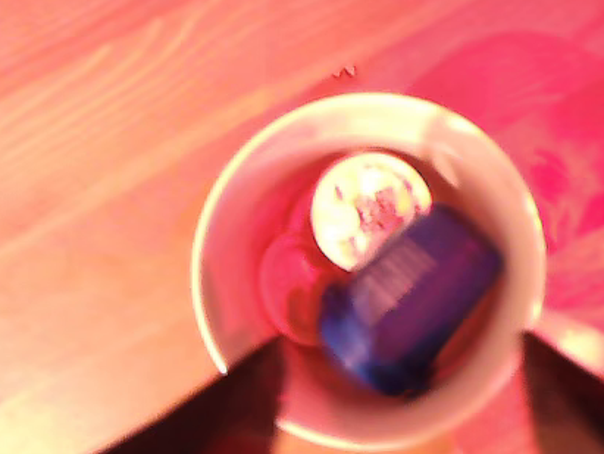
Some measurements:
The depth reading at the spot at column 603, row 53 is 23.3 cm.
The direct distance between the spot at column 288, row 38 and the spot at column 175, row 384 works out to 13.0 cm.
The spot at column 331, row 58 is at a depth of 24.2 cm.
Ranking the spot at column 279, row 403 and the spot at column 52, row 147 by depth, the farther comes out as the spot at column 52, row 147.
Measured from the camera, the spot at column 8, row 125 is 25.1 cm away.
